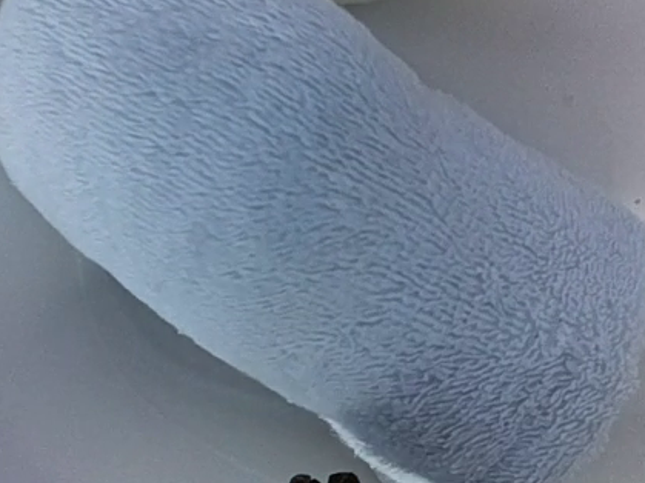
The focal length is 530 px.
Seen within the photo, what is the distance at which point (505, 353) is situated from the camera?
0.091 meters

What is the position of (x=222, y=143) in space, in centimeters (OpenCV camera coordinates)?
(-1.9, -1.8, 9.7)

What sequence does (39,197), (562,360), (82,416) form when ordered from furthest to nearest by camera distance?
1. (82,416)
2. (39,197)
3. (562,360)

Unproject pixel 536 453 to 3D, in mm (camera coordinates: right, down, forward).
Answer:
(41, 41, 90)

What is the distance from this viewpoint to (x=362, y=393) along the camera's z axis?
0.323ft

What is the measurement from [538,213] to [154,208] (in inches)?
2.95

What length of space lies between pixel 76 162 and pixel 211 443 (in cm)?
9.7

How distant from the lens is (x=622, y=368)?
88mm

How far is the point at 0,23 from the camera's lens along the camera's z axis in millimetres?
106

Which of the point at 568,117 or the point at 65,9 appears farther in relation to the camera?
the point at 568,117

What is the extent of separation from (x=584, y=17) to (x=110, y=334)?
185 mm

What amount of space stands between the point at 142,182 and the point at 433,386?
0.227 feet

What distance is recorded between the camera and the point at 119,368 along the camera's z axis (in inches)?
6.34

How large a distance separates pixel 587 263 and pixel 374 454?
56 mm

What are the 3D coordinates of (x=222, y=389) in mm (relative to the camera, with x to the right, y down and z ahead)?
(-33, 50, 170)

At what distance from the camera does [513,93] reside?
149 mm

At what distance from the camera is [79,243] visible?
118 millimetres

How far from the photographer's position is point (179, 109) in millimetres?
98

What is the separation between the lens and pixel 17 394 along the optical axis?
13.0 cm

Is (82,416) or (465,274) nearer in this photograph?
(465,274)

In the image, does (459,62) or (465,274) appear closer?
(465,274)

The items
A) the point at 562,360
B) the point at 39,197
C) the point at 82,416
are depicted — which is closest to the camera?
the point at 562,360

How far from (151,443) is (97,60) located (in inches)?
4.31
